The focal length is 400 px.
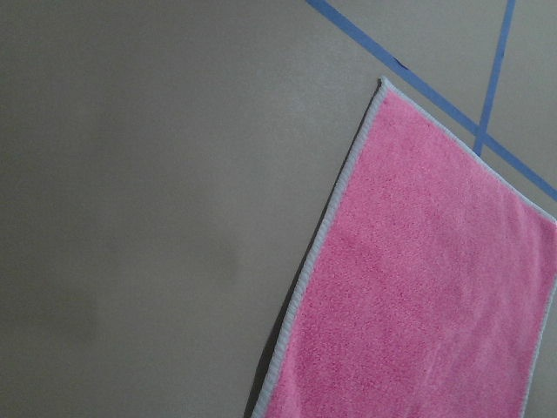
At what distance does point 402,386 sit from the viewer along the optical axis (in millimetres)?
278

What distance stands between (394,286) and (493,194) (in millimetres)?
127

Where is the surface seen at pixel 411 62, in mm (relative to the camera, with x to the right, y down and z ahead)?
(99, -111, 301)

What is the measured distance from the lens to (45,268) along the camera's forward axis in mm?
188

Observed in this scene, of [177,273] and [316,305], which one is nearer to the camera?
[177,273]

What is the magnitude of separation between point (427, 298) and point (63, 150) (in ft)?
0.824

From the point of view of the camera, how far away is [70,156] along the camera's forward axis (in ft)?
0.639

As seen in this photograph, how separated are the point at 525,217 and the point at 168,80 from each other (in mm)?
312

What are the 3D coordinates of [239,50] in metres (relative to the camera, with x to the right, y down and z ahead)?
(-0.023, -0.094, 0.238)

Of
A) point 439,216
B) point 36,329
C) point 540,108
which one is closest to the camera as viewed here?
point 36,329

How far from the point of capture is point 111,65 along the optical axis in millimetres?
205

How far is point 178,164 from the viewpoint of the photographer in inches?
8.60

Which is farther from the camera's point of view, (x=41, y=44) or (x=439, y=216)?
(x=439, y=216)

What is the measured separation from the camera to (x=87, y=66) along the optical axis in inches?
7.87

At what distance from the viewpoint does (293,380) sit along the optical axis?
0.789 feet

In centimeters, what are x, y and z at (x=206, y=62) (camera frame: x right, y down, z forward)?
(-4.1, -8.4, 22.8)

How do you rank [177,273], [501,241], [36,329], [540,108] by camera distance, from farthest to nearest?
[540,108] → [501,241] → [177,273] → [36,329]

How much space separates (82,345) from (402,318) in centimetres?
20.1

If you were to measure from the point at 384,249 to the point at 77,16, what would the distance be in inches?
8.88

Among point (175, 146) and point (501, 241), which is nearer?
point (175, 146)

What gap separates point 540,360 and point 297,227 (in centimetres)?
27.2

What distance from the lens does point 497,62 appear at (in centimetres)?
34.9

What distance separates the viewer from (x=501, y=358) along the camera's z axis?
0.325 m
